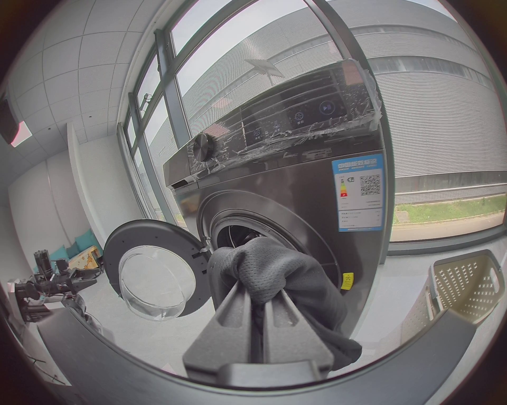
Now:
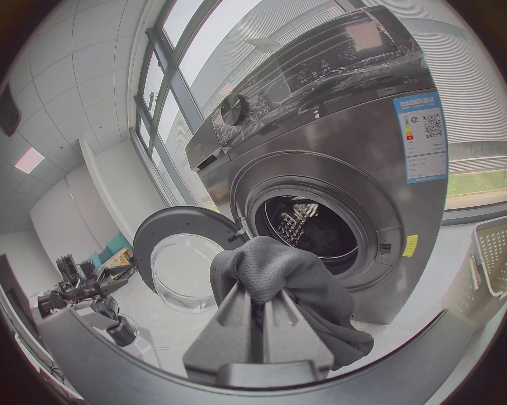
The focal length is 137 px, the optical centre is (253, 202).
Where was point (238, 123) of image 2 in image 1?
[206, 160]
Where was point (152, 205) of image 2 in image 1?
[127, 207]
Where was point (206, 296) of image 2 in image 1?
[168, 306]
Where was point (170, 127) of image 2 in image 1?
[157, 131]
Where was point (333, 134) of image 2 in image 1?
[278, 184]
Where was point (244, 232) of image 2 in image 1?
[208, 250]
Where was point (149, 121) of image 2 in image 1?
[138, 121]
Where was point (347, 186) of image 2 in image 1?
[289, 227]
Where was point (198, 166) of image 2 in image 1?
[172, 185]
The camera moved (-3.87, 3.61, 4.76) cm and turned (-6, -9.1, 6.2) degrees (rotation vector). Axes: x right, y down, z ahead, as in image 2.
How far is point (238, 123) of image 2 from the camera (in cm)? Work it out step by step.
Match in image 1: (206, 160)
Lens distortion: too large to triangulate
Depth by eye: about 22.8 cm
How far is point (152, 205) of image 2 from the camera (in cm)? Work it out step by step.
Match in image 1: (127, 207)
Lens distortion: too large to triangulate
Depth by eye: about 294.1 cm
